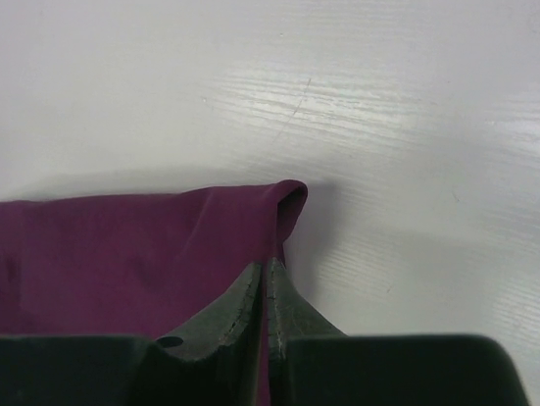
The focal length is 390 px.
### Depth reading at the spot at pixel (265, 156)?
25.3 centimetres

### What's the z-distance of the spot at pixel (121, 146) from the camera?
30.9 centimetres

### I want the depth gap: how far behind the spot at pixel (524, 3) is the spot at pixel (71, 62)?
13.9 centimetres

### How much farther away does the spot at pixel (23, 44) sit than the spot at pixel (466, 44)?
15.0 centimetres

